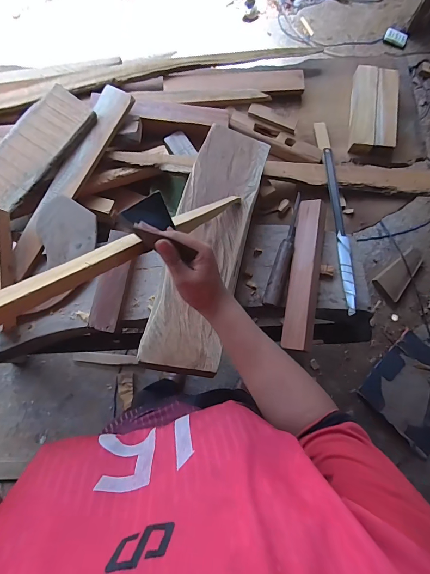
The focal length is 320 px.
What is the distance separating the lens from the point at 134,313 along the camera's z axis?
0.592 metres

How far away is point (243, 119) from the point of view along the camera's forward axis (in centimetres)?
71.5

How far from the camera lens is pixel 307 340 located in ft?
1.837

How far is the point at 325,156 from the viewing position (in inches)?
27.62

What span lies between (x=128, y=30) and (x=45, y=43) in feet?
1.501

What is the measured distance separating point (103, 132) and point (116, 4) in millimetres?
1662

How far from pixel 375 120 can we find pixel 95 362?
47.18 inches

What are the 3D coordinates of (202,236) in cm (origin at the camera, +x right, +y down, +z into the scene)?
(-2.2, -8.9, 56.2)

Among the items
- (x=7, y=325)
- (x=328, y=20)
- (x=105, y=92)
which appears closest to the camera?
(x=7, y=325)

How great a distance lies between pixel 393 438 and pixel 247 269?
1.097 m

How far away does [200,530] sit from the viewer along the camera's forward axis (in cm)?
19.4

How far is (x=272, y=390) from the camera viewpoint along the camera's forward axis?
365mm

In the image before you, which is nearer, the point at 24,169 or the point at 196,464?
the point at 196,464

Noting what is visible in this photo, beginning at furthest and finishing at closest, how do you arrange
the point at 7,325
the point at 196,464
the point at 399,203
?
1. the point at 399,203
2. the point at 7,325
3. the point at 196,464

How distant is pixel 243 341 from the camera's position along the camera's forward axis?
14.59 inches

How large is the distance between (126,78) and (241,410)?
756 millimetres

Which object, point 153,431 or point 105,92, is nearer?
point 153,431

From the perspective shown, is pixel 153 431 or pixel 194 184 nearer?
pixel 153 431

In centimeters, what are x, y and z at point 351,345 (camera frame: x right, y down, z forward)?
(57.9, 24.9, 136.6)

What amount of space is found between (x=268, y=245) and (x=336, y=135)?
1.109 ft

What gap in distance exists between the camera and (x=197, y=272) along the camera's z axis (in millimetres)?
360

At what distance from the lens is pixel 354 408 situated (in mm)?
1304

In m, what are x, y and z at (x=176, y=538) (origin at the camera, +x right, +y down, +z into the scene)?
(-0.023, 0.150, 0.193)
